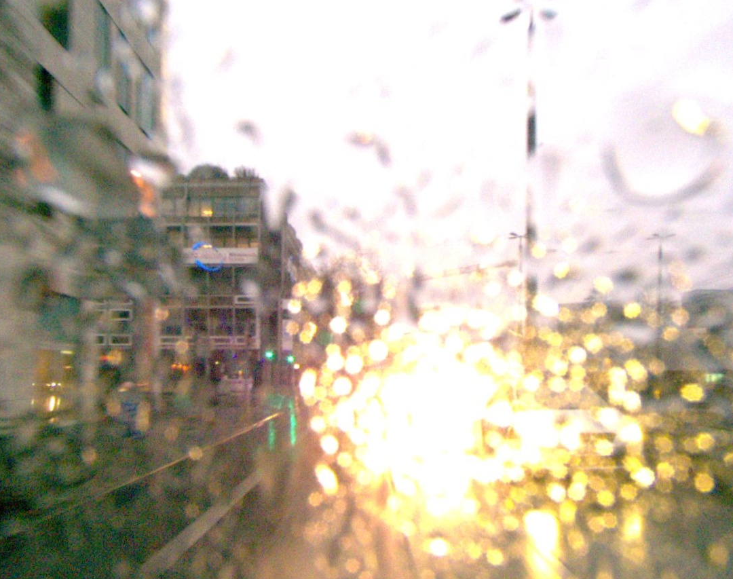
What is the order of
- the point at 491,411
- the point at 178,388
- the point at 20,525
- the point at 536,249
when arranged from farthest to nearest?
the point at 178,388, the point at 536,249, the point at 491,411, the point at 20,525

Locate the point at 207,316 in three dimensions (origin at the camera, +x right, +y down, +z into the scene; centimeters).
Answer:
(-1591, 281, 6191)

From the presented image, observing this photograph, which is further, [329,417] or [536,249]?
[329,417]

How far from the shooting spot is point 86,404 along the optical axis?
1724cm

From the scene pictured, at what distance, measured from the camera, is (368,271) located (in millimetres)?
76322

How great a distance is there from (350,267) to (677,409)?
63695mm

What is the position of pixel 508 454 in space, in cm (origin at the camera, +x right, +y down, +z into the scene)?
(224, 260, 954)

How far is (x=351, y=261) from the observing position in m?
72.3

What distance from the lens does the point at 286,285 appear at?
6274 centimetres

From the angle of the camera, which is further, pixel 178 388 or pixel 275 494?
pixel 178 388

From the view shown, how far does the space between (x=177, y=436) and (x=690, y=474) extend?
478 inches

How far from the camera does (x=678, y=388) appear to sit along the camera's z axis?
407 inches

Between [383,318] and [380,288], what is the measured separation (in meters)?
11.0

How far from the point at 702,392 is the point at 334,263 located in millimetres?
60113

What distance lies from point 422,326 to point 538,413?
4881 centimetres

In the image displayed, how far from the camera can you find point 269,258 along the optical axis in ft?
206

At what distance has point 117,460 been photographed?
1123 centimetres

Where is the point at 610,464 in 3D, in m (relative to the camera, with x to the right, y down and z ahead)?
(3.76, 2.69, 9.30)

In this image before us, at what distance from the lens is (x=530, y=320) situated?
22.3 metres

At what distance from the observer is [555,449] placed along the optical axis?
365 inches

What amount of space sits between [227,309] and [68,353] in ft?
149

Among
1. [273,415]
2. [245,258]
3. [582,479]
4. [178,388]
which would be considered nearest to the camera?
[582,479]
